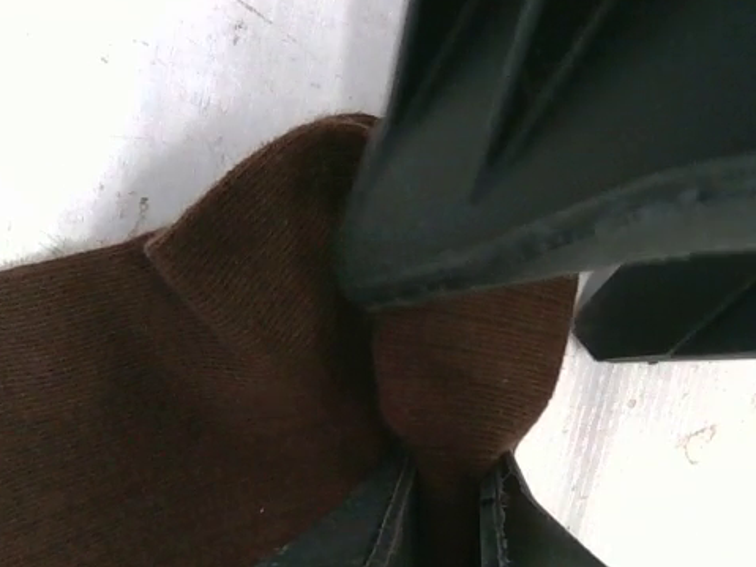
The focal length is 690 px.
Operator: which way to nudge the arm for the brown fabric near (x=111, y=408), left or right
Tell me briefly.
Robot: Easy: left.
